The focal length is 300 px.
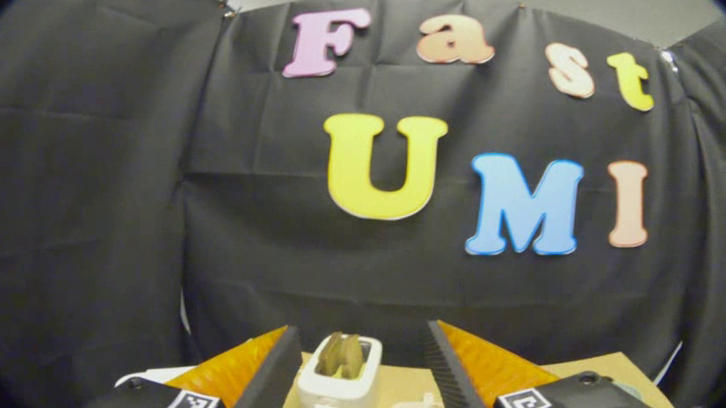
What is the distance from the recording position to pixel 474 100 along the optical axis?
0.642 metres

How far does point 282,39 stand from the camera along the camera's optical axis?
71.9 centimetres

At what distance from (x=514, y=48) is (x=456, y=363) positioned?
836mm

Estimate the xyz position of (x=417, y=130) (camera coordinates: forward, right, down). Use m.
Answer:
(0.663, 0.130, -0.198)

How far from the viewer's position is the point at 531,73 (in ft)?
1.958

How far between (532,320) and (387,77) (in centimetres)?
82.7

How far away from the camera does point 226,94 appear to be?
75.3 cm

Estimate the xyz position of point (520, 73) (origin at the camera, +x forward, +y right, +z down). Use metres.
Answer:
(0.604, 0.411, -0.384)

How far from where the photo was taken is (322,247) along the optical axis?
71.1 cm

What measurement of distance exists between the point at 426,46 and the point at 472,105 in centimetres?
22.4

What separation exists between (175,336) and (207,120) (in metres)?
0.774

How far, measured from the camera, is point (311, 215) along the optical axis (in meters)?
0.709

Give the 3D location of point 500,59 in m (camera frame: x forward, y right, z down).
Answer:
(0.614, 0.363, -0.429)

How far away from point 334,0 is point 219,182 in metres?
0.723

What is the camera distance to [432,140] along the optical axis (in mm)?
659

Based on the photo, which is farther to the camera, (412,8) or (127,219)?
(412,8)

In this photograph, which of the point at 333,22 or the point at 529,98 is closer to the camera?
the point at 529,98

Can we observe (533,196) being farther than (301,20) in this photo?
No

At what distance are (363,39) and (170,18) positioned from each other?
61.1 cm

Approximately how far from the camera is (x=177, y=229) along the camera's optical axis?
720 millimetres

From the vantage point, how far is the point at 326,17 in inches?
27.52
